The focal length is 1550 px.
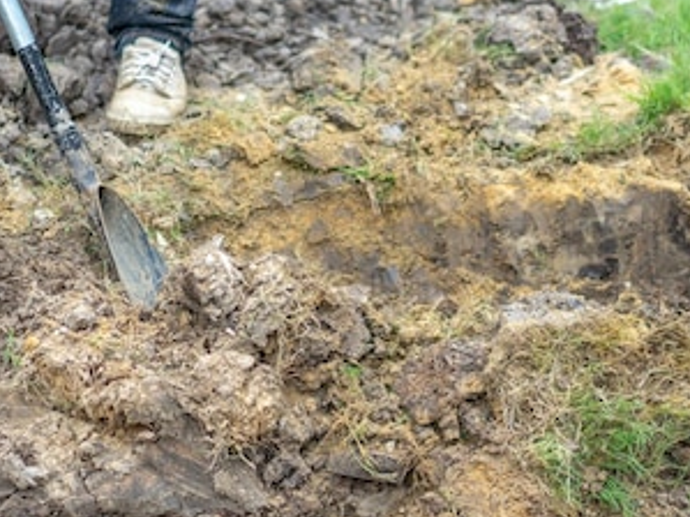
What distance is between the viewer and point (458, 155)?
358 centimetres

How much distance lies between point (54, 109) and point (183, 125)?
369 millimetres

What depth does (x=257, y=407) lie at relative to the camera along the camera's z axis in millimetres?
2900

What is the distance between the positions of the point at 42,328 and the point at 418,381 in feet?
2.43

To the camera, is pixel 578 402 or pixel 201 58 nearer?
pixel 578 402

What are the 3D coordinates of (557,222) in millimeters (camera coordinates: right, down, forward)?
(473, -80, 3440)

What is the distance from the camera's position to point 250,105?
12.4ft

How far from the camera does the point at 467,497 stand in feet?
9.59

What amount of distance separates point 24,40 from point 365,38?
1027mm

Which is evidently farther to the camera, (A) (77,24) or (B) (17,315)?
(A) (77,24)

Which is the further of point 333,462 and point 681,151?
point 681,151

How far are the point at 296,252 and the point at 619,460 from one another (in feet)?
2.92

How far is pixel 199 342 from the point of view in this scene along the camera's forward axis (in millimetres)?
3005

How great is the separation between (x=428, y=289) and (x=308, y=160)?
0.41 metres

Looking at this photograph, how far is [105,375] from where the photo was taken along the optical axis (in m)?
2.89

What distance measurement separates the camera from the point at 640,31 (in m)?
4.05

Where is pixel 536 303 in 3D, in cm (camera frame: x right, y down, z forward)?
(40, 9, 323)

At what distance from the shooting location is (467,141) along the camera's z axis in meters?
3.63

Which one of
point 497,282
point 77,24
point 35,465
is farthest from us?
point 77,24

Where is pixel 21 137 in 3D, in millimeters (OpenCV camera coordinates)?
(-748, -281, 3598)

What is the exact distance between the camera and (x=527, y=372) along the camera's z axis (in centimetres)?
303

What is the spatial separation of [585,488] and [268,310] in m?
0.70

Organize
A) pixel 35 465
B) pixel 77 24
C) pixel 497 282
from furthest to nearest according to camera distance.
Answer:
1. pixel 77 24
2. pixel 497 282
3. pixel 35 465
